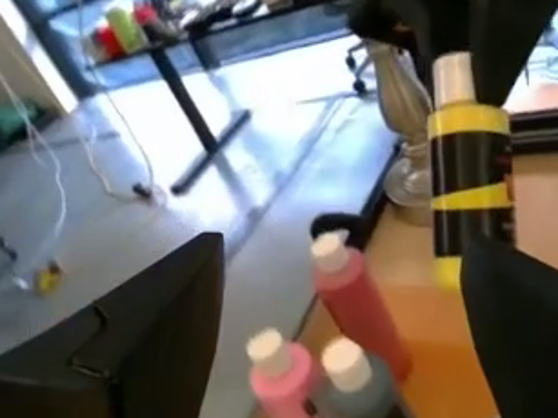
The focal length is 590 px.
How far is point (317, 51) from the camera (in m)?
3.818
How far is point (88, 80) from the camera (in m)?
4.911
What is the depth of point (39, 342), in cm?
6.5
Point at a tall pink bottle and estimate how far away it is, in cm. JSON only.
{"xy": [344, 284], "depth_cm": 48.7}
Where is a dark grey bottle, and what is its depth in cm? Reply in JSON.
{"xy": [360, 397], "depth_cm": 38.3}
